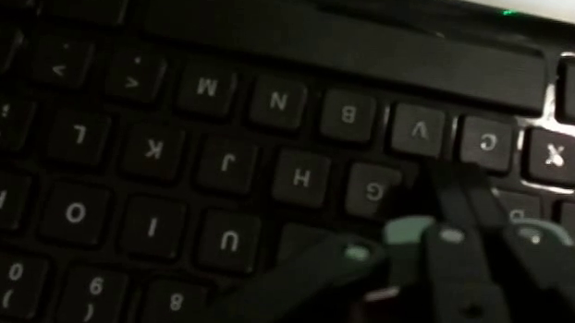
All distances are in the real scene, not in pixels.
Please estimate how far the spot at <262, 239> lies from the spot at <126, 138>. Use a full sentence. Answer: The distance from the spot at <262, 239> to the spot at <126, 138> is 1.7 in.
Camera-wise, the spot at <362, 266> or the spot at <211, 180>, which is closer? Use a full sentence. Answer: Comparing how far the spot at <362, 266> and the spot at <211, 180> are from the camera, the nearer is the spot at <362, 266>.
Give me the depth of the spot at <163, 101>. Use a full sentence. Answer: In camera coordinates, the spot at <163, 101> has a depth of 7.0 in.
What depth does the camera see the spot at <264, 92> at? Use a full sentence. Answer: Seen from the camera, the spot at <264, 92> lies at a depth of 7.0 in.
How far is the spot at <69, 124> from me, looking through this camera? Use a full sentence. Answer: The depth at the spot at <69, 124> is 6.8 in.
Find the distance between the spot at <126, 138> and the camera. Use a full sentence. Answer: Relative to the camera, the spot at <126, 138> sits at a depth of 6.8 in.
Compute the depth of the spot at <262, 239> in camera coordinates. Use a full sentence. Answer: In this image, the depth of the spot at <262, 239> is roughly 6.7 in.
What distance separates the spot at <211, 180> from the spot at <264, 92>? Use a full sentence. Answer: As the crow flies, the spot at <211, 180> to the spot at <264, 92> is 1.1 in.
